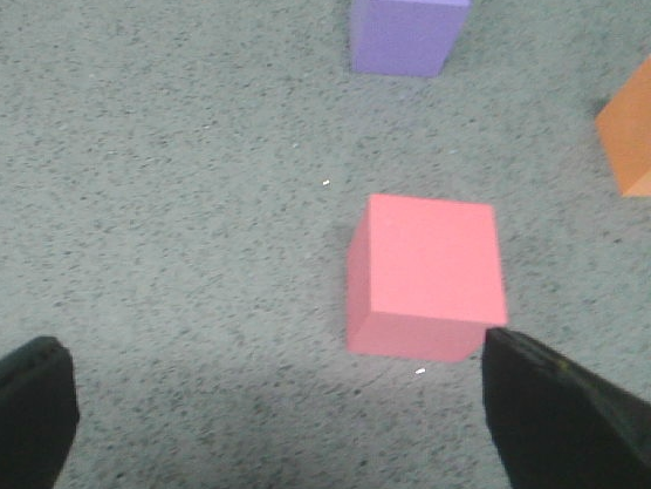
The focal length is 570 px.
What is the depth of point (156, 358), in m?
0.292
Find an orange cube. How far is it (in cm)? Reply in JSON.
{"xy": [623, 122], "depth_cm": 36.1}
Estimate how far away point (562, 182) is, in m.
0.365
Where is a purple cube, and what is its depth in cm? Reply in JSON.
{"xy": [405, 25], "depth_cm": 36.1}
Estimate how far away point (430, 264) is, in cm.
26.0
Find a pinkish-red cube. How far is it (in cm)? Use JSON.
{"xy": [425, 292], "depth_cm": 25.3}
